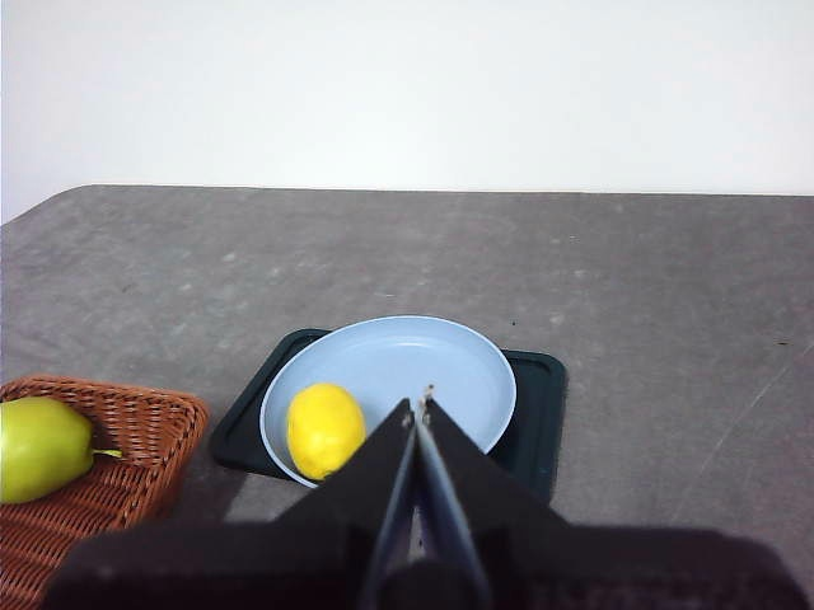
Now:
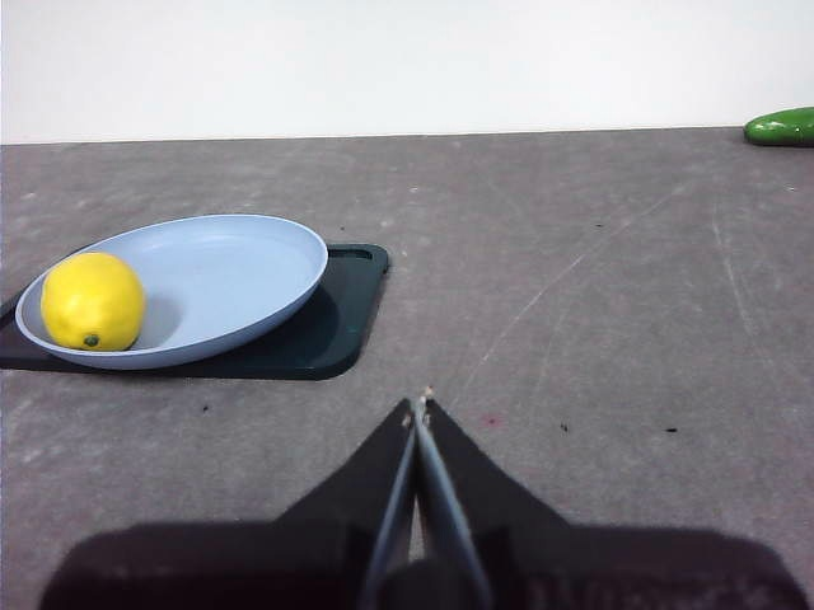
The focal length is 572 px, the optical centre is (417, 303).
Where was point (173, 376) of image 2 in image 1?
hidden
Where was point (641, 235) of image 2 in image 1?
out of view
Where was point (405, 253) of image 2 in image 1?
[579, 364]
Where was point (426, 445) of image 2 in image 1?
on the gripper
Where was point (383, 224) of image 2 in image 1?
[553, 321]
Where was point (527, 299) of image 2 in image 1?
[711, 442]
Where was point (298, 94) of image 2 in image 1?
[460, 152]
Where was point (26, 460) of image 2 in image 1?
hidden
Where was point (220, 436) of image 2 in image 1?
hidden
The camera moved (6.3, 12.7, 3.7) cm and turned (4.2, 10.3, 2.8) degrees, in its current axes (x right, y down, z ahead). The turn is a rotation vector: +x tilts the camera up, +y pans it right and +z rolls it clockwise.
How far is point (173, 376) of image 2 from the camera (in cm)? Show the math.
Same point in image 1: hidden, so can't triangulate
Depth by eye ≈ 35.1 cm
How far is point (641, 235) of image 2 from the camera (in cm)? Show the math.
Same point in image 1: out of view, so can't triangulate
Depth by eye ≈ 47.9 cm
